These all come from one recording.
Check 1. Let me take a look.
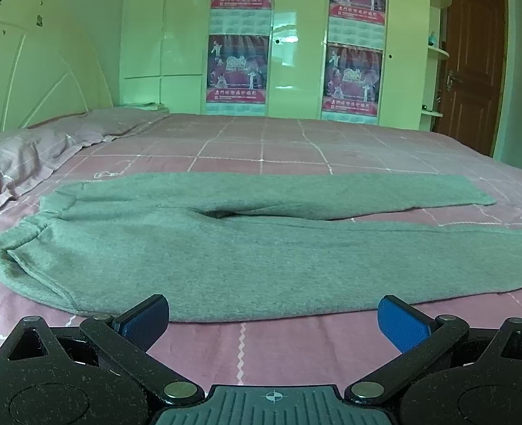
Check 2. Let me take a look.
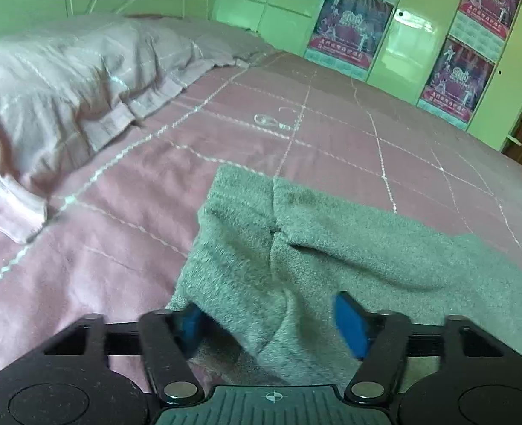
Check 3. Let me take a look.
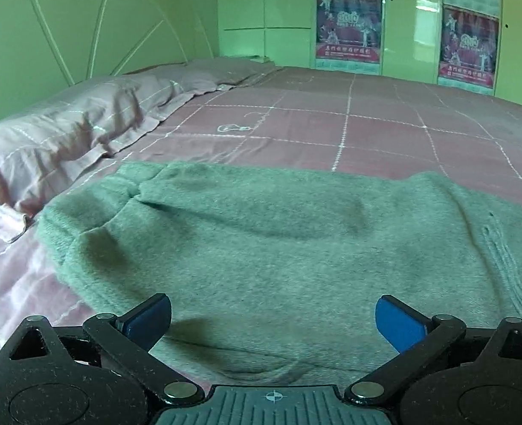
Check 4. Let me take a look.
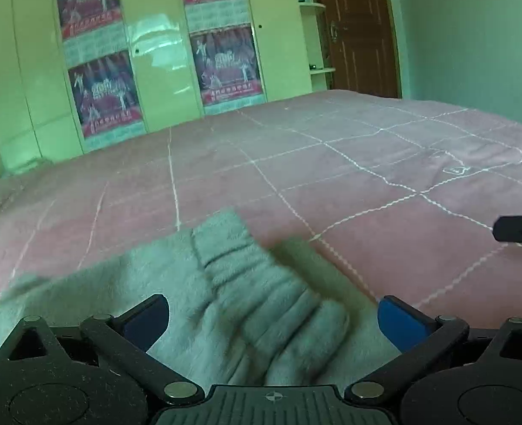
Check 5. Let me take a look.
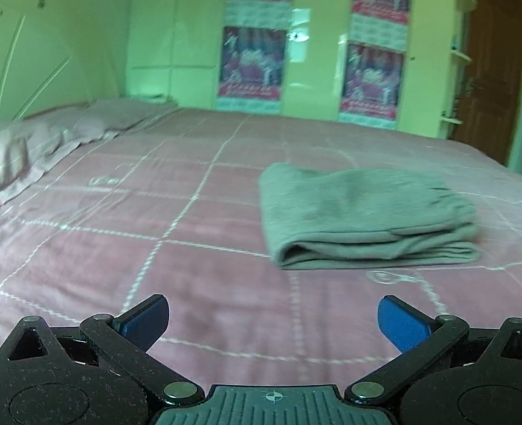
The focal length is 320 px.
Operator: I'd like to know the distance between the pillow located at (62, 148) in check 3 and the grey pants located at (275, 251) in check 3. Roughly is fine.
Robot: around 36 cm
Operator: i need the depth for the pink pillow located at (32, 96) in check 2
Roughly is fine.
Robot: around 22 cm
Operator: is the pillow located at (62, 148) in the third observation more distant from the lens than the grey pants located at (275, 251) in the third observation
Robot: yep
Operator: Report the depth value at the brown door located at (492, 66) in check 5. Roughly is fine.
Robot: around 200 cm
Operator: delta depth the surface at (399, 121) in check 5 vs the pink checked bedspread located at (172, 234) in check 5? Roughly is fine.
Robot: around 149 cm
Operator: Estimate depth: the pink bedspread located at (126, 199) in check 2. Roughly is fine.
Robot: around 24 cm
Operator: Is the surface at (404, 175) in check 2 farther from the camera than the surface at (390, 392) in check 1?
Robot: yep
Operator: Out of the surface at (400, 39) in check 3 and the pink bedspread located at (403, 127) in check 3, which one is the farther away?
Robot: the surface at (400, 39) in check 3
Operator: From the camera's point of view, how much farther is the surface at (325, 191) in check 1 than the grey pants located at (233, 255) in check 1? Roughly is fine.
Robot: around 22 cm
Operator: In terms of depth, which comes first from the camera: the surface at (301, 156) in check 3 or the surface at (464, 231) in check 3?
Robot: the surface at (464, 231) in check 3
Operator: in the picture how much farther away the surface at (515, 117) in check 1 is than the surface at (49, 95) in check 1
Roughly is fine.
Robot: around 115 cm
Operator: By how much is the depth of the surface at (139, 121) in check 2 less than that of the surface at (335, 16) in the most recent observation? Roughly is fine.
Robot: 125 cm
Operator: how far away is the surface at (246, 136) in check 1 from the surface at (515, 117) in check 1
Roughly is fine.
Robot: around 280 cm
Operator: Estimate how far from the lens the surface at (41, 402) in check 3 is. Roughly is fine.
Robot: around 5 cm
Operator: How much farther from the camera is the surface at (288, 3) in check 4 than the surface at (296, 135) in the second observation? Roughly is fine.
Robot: 126 cm
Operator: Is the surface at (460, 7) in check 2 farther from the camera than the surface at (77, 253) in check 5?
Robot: yep
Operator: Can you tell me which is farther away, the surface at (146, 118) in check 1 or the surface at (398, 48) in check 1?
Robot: the surface at (398, 48) in check 1
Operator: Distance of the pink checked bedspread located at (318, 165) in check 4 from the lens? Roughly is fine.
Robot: around 53 cm
